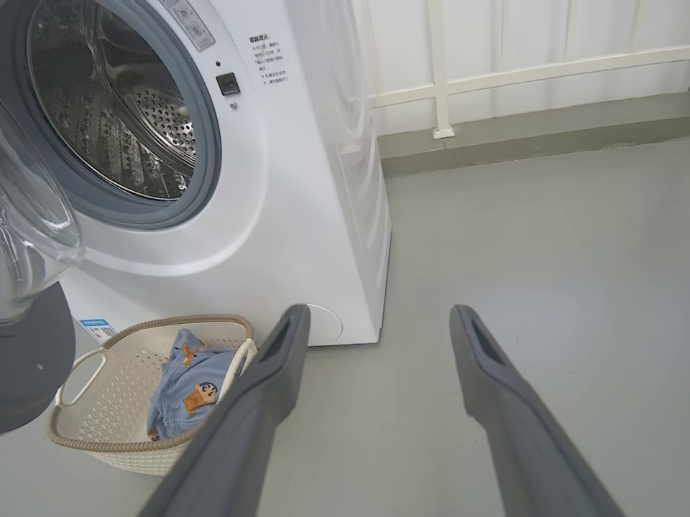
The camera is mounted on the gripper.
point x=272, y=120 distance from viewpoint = 390 millimeters
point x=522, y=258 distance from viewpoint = 707 millimeters
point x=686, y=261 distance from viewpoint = 584 millimeters
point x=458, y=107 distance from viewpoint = 1168 millimeters
